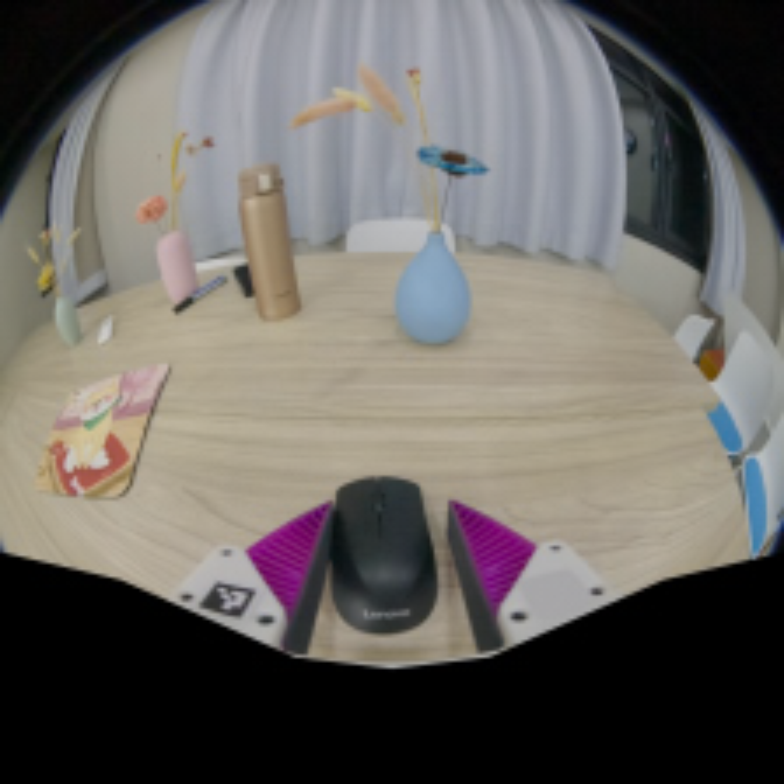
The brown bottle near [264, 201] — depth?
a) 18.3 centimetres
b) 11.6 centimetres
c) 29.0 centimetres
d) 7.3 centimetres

c)

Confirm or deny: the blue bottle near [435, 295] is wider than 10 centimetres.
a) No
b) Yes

a)

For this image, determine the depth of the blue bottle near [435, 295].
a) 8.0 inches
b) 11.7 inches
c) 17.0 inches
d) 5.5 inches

b)

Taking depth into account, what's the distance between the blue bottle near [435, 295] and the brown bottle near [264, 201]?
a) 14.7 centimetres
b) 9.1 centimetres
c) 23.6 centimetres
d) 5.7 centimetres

c)

